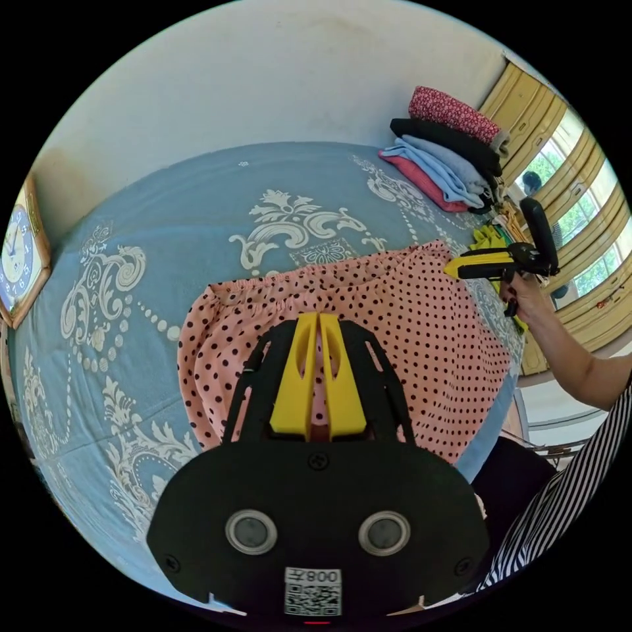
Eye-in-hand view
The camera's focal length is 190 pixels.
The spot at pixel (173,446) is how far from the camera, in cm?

It's 15.2 centimeters away.

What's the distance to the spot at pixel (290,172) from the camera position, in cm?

It's 35.4 centimeters away.

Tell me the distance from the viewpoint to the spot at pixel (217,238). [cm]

Around 25.4 centimeters.

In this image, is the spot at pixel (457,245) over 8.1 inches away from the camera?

Yes.

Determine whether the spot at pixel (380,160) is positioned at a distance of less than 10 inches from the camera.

No.

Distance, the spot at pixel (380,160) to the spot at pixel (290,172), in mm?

Approximately 431 millimeters.

